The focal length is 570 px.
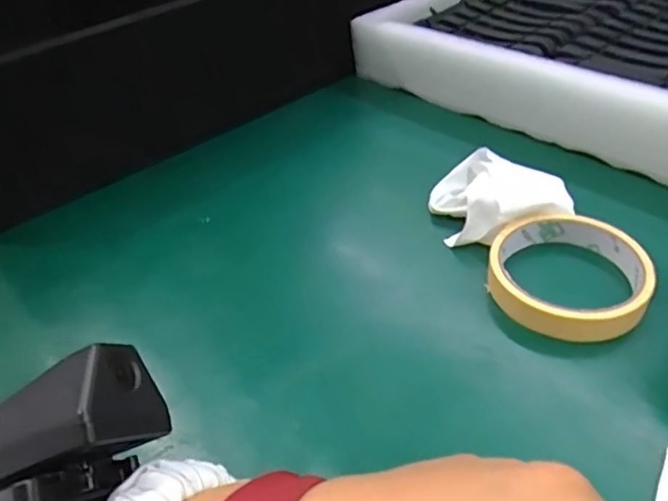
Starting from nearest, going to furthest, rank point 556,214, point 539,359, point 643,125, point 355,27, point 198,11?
point 539,359 < point 556,214 < point 643,125 < point 198,11 < point 355,27

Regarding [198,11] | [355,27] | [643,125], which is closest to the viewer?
[643,125]

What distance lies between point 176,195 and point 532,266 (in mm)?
276

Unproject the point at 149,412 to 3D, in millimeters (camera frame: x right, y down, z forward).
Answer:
(-54, 48, 166)

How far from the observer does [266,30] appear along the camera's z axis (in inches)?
22.93

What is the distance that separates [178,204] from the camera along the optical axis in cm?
45.0

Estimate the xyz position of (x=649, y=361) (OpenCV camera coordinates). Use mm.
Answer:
(166, 58, 299)

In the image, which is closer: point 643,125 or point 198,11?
point 643,125

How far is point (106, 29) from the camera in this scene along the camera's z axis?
0.43m

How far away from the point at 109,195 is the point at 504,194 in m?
0.31

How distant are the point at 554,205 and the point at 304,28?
35.2cm

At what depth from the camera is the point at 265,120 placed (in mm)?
532

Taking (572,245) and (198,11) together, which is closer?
(572,245)

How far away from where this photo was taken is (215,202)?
446 millimetres

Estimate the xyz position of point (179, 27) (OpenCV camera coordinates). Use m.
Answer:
(-0.132, -0.192, 0.487)

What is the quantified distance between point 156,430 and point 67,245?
0.32 meters

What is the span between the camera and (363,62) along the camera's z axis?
0.57 meters

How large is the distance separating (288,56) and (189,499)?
574mm

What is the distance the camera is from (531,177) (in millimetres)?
384

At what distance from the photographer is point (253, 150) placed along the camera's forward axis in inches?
19.55

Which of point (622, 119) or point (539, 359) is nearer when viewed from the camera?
point (539, 359)

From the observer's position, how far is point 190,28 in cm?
49.8

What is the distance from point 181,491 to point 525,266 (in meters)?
0.27
